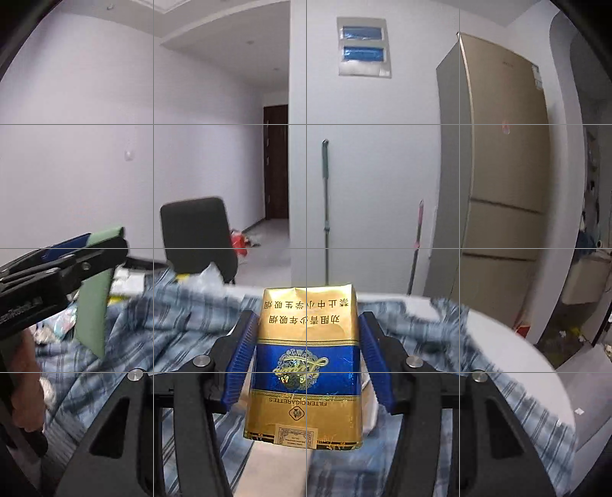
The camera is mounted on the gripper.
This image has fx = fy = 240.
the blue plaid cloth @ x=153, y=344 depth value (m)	0.35
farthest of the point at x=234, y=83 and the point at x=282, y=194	point at x=282, y=194
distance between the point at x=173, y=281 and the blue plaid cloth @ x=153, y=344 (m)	0.23
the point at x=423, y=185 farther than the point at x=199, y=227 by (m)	0.18
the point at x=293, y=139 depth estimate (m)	1.34
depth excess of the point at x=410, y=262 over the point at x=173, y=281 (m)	0.89
